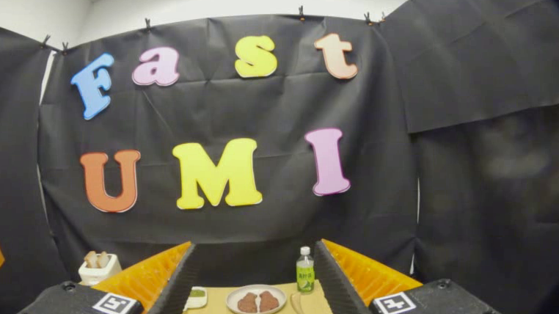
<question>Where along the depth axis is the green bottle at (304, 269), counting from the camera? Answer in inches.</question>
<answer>28.3 in</answer>
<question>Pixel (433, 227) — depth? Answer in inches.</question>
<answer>35.3 in</answer>
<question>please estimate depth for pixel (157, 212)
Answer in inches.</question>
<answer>35.7 in</answer>
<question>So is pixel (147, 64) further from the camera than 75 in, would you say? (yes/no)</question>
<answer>no</answer>
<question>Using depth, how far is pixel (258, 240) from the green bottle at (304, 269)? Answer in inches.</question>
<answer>11.5 in</answer>
